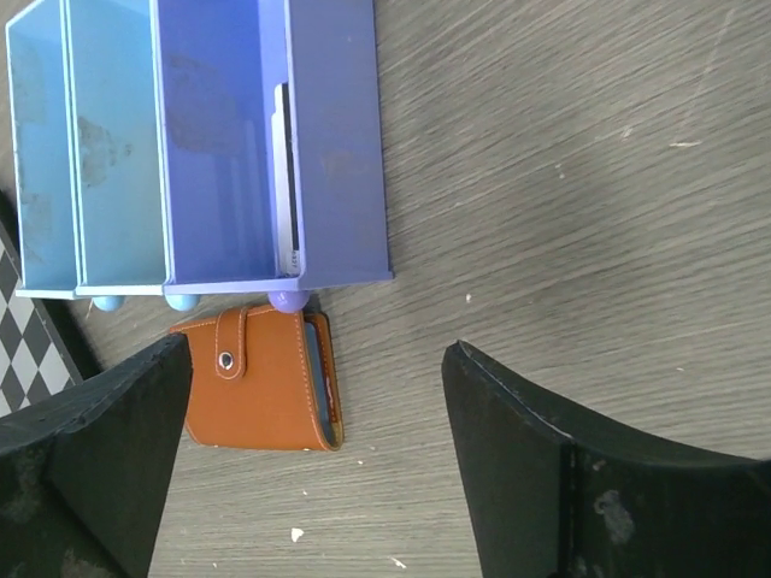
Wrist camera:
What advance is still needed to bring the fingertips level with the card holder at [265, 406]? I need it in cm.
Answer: 4.6cm
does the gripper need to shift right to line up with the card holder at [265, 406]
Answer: no
